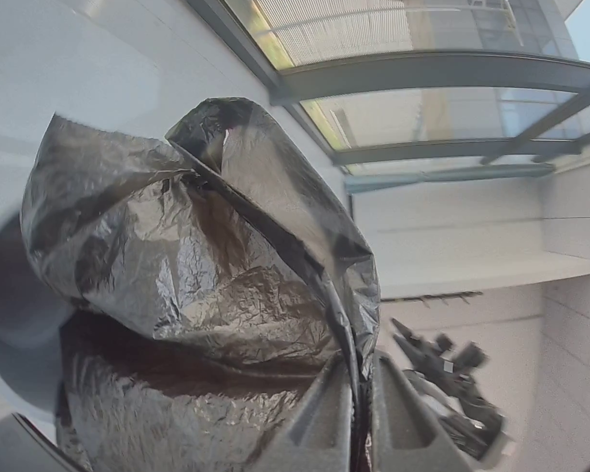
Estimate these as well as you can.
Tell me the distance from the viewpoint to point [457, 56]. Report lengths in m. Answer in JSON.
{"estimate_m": 0.820}
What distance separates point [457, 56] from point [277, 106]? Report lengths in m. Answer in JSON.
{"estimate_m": 0.903}
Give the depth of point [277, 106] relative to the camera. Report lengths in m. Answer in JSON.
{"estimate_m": 1.176}
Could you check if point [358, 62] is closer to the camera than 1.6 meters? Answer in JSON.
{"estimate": true}
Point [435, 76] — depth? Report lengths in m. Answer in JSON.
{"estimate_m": 0.884}
